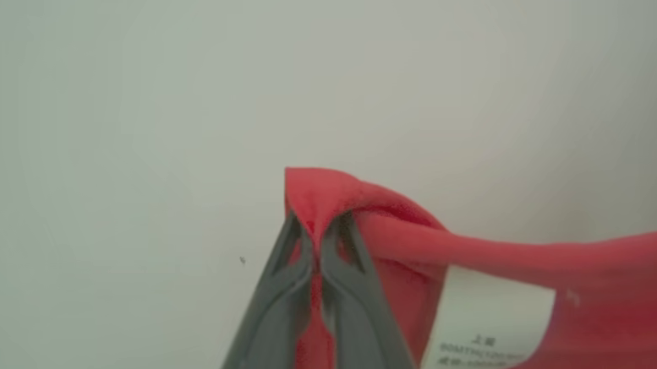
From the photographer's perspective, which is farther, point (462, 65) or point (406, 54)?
point (462, 65)

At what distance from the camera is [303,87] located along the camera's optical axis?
13.41 inches

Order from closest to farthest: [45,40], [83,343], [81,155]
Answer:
1. [45,40]
2. [81,155]
3. [83,343]

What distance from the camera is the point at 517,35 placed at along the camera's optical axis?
452mm

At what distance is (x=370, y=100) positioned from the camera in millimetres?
368

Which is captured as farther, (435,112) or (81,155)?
(435,112)

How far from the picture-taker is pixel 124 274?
1.046ft

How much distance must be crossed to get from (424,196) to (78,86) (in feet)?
1.038

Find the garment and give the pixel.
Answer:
(614, 317)

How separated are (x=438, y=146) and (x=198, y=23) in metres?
0.246

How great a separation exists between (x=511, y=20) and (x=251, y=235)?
35.2 centimetres

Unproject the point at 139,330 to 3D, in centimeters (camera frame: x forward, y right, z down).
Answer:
(33.5, -15.9, 12.4)

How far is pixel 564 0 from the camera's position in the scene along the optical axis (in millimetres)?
465

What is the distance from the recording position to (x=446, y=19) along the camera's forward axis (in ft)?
1.259

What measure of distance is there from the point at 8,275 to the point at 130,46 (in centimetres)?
19.1

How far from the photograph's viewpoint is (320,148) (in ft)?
1.181

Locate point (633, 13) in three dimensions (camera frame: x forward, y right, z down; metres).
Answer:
(0.501, 0.369, -0.207)

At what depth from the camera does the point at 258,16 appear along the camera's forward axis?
0.313 meters
